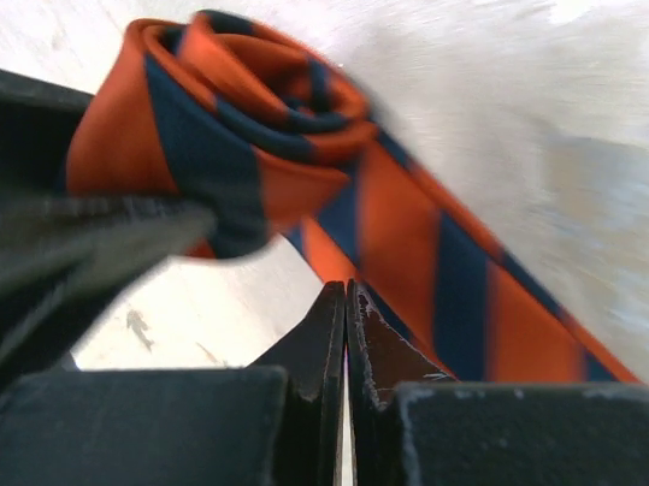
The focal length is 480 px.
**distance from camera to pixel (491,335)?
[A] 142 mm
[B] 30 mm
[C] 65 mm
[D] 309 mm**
[A]

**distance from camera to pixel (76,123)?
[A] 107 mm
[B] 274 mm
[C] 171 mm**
[A]

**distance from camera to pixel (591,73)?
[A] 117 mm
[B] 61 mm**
[A]

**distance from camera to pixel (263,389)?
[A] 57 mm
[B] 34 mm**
[B]

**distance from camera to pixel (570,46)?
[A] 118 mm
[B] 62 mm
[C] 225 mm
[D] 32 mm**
[A]

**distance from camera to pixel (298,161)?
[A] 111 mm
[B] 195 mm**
[A]

